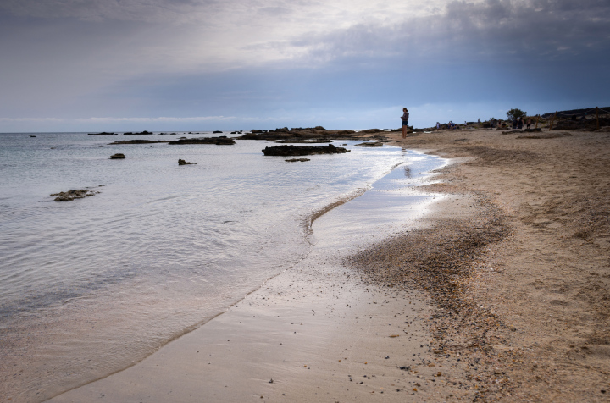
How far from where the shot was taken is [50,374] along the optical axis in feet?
9.56

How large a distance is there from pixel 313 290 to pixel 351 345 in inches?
50.5

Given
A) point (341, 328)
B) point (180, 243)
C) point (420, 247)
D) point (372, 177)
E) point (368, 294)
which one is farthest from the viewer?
point (372, 177)

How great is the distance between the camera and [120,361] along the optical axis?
3055mm

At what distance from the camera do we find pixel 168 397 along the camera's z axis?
8.43 feet

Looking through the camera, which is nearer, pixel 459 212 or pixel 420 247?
pixel 420 247

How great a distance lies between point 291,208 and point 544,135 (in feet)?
73.2

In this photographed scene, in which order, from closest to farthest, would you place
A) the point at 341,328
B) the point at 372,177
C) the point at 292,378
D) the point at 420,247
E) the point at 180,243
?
the point at 292,378, the point at 341,328, the point at 420,247, the point at 180,243, the point at 372,177

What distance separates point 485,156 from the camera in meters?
17.8

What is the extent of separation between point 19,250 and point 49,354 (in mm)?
4245

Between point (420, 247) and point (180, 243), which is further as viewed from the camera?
point (180, 243)

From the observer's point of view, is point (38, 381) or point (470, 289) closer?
point (38, 381)

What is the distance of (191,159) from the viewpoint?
2888 cm

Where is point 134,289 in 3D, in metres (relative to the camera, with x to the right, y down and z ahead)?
(-2.30, 1.19, 4.61)

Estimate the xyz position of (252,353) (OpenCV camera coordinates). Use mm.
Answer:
(-477, 1369, 3080)

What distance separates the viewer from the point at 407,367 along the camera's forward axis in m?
2.72

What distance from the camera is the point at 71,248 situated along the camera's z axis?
20.9 feet

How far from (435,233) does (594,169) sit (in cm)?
726

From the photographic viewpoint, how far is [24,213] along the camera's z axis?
9.39 m

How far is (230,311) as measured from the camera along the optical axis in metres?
3.94

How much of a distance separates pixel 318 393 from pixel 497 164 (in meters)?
14.4

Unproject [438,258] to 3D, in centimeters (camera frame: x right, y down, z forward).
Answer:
(193, 83, 494)

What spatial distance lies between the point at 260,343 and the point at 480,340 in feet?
6.48
